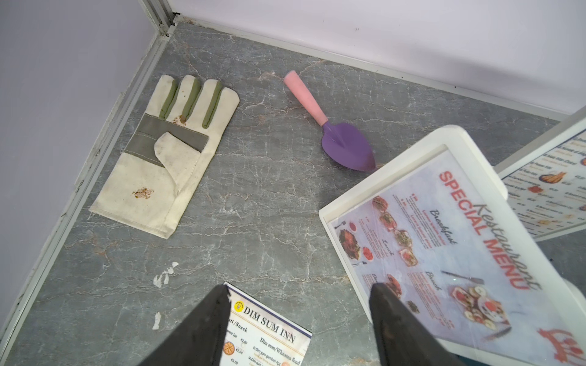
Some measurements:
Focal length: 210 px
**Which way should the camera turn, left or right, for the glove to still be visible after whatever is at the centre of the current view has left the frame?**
left

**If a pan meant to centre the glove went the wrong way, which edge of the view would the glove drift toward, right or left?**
left

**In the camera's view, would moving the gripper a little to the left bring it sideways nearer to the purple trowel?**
no

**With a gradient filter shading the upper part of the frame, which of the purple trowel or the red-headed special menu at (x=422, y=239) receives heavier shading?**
the purple trowel

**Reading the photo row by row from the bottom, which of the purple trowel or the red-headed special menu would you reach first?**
the red-headed special menu

